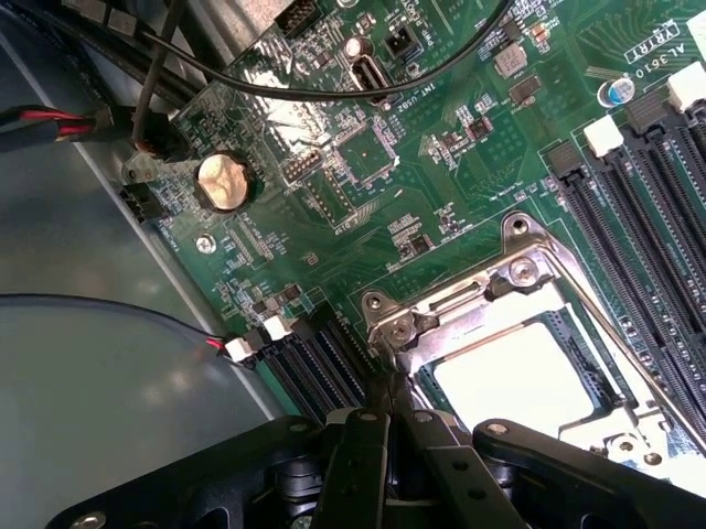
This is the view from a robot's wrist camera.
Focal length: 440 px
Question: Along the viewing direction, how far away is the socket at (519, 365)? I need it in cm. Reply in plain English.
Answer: From the viewpoint of this photo, the socket at (519, 365) is 14.5 cm away.

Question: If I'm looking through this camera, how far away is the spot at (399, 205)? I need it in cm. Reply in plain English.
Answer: Looking through the camera, the spot at (399, 205) is about 14.7 cm away.

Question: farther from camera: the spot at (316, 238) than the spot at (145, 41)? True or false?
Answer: True.

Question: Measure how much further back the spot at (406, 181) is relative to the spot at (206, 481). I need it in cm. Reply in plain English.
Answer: The extra depth of the spot at (406, 181) over the spot at (206, 481) is 6.0 cm.

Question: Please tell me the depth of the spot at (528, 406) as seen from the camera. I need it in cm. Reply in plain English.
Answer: The range from the camera to the spot at (528, 406) is 14.8 cm.

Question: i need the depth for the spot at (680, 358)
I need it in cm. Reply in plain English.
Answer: The spot at (680, 358) lies at roughly 13.4 cm from the camera.

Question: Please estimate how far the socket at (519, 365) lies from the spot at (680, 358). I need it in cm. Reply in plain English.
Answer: The spot at (680, 358) lies at a distance from the socket at (519, 365) of about 4.8 cm.

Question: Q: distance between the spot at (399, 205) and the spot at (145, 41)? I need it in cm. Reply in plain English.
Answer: In the real scene, the spot at (399, 205) and the spot at (145, 41) are separated by 8.9 cm, point to point.

